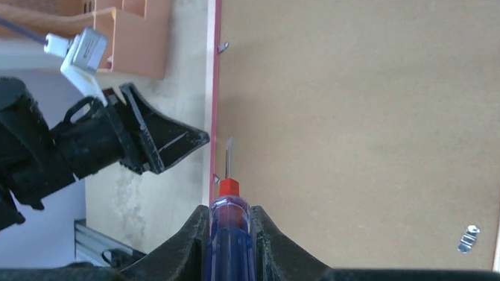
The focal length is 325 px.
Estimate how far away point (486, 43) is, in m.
0.243
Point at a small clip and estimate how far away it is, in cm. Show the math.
Location: (468, 238)
Edges: (462, 251), (475, 225)
Size in pixels = sqrt((475 - 462)^2 + (251 - 225)^2) = 29 px
Real size ≈ 2.3 cm
Depth = focal length * real size / size in pixels = 325 * 2.3 / 29 = 25.8 cm
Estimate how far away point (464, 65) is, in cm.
25.2
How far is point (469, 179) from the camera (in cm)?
25.1
